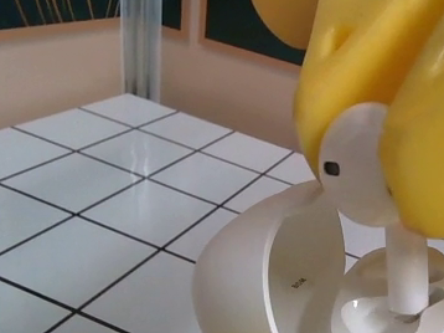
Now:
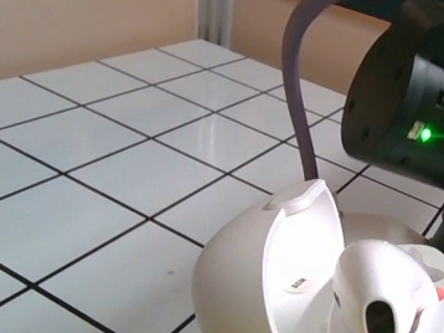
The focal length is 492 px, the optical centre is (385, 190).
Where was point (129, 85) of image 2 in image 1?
[50, 153]
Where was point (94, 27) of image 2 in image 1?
[8, 92]
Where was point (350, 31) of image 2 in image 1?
[283, 81]
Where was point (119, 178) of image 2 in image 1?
[43, 265]
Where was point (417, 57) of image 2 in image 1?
moved
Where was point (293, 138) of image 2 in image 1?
[229, 201]
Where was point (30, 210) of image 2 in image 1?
out of view
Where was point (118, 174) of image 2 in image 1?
[41, 261]
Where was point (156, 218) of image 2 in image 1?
[85, 309]
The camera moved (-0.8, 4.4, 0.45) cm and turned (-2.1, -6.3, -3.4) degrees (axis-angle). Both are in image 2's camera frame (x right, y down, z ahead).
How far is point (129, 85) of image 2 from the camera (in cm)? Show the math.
Match in image 1: (50, 153)
Lens distortion: too large to triangulate
Estimated depth ≈ 60.7 cm
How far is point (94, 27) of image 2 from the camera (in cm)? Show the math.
Match in image 1: (8, 92)
Lens distortion: too large to triangulate
Estimated depth ≈ 64.7 cm
